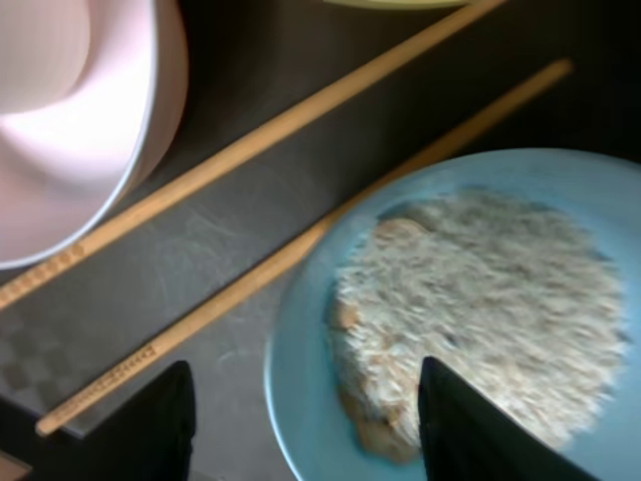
Input: Which is closer to where the photo was taken from, point x=146, y=428 or point x=322, y=234? Tell me briefly.
Output: point x=146, y=428
Input: How far off is point x=390, y=250 from whoever took this picture? Measure in cm. Tell me briefly.
Output: About 14.6cm.
Input: Measure the straight-line distance from point x=322, y=234 to point x=466, y=217. Measure in cm. Answer in a sentence.
Output: I get 4.7cm.
Input: Along the optical axis, what's the offset from point x=473, y=178 to point x=72, y=259? Measure in cm. Tell me briefly.
Output: Close to 3.3cm.
Input: Let me know the depth of point x=142, y=47. Measure in cm. Answer in a sentence.
Output: It's 14.2cm away.
Input: How far back from the lens is point x=466, y=217? Measure in cm. Answer in a sentence.
Output: It's roughly 14.0cm from the lens.
Input: How far are point x=146, y=428 and point x=473, y=178 from each other? Measure in cm. Tell me briefly.
Output: About 11.0cm, straight-line.
